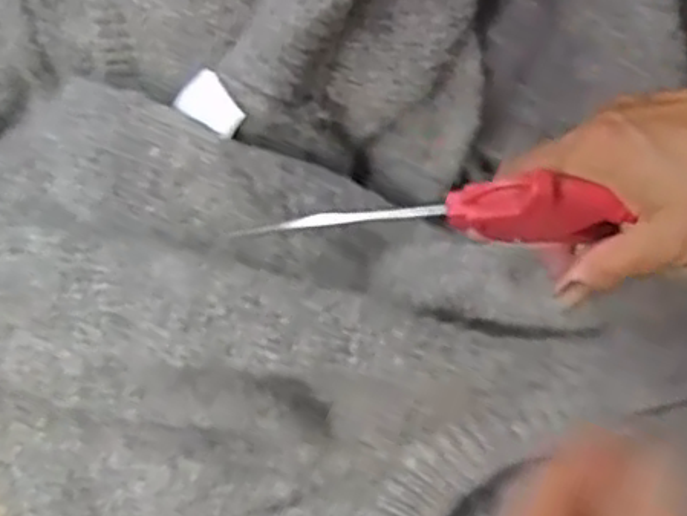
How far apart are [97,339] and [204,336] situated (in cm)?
4.9

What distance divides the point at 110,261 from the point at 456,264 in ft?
0.55

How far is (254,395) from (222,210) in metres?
0.09

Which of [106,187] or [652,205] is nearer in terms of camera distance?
[652,205]

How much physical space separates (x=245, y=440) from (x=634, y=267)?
207 millimetres

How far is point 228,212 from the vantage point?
0.46 meters

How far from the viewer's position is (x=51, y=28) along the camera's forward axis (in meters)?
0.49

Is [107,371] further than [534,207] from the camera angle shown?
Yes

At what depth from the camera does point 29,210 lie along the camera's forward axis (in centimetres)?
45.2

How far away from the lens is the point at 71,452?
0.45m

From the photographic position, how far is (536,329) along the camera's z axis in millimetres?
467

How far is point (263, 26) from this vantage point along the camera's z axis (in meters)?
0.43

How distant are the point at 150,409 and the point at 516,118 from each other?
0.853 ft

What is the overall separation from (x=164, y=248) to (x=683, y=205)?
0.757 feet

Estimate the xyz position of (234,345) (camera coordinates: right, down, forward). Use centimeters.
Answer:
(-4.9, 3.9, 42.0)

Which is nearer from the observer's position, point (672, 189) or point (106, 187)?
point (672, 189)

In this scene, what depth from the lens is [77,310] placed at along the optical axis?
42.8cm

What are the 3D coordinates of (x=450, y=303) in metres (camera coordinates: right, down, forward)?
(0.053, 0.023, 0.459)

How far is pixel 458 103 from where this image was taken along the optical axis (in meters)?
0.49

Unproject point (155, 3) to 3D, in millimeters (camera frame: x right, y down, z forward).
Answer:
(-91, -123, 452)

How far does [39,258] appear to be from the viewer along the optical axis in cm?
43.1
